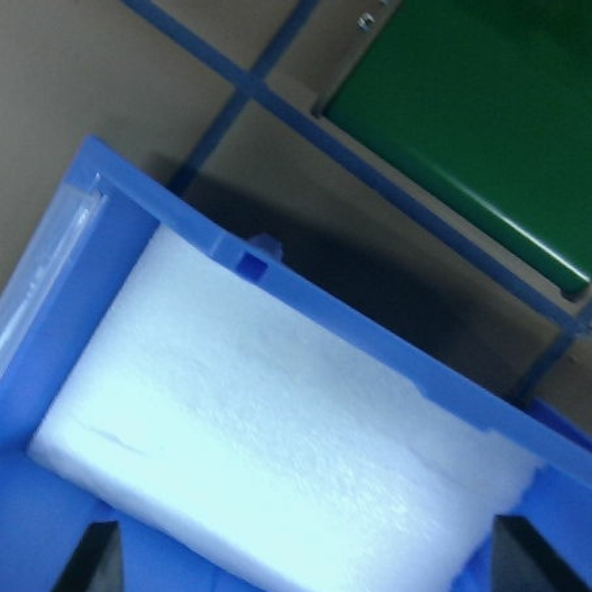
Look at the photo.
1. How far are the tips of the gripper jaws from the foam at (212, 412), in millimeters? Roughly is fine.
191 millimetres.
